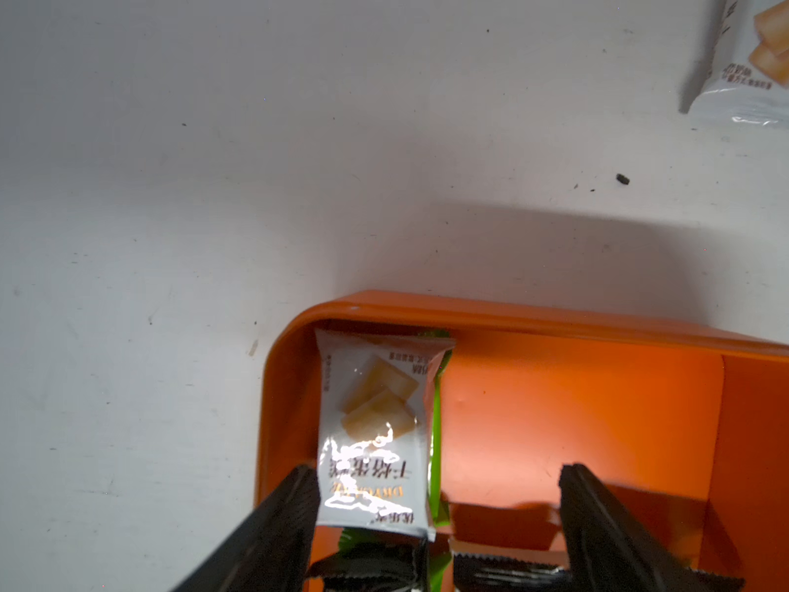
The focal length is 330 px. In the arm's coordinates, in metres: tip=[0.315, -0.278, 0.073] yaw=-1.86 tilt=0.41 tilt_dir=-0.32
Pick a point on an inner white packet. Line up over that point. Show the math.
Inner white packet: at (372, 425)
Going straight down, the gripper lands at: (439, 408)
Offset right in the picture: about -0.026 m
Offset up in the picture: about 0.002 m
Picture right, in the arm's axes = (cos(yaw), sin(yaw)) = (cos(-1.86), sin(-1.86)) = (-0.285, -0.958)
Picture up, in the arm's axes = (-sin(yaw), cos(yaw)) = (0.958, -0.285)
Move = offset right * picture right + offset up * picture up = -0.026 * (-0.285, -0.958) + 0.002 * (0.958, -0.285) = (0.009, 0.024) m
Target = tip + move = (0.315, -0.278) + (0.009, 0.024) = (0.324, -0.254) m
Distance to move = sqrt(0.009^2 + 0.024^2) = 0.026 m
Already lined up (within 0.02 m)? 0.026 >= 0.02, so no
